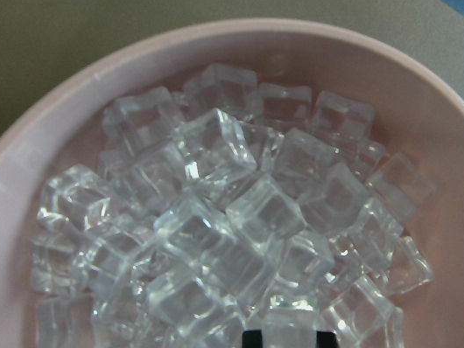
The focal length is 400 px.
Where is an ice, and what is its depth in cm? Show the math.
Position in the image: (141, 121)
Edge pixels: (108, 135), (174, 104)
Size in pixels = √((174 - 108)² + (135 - 104)²) = 73 px
True size ≈ 2.9 cm
Depth = focal length × true size / size in pixels = 400 × 2.9 / 73 = 15.9 cm
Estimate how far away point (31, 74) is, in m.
0.192
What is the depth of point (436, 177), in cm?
17.2
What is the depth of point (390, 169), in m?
0.175
